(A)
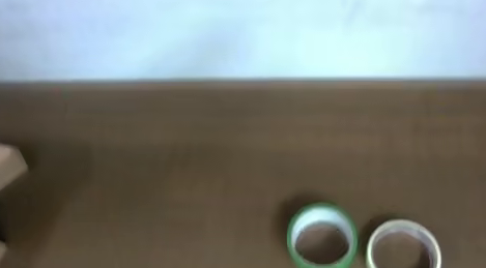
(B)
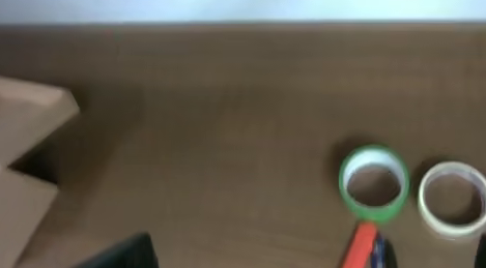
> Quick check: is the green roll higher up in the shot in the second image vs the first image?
yes
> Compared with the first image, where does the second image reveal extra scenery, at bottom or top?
bottom
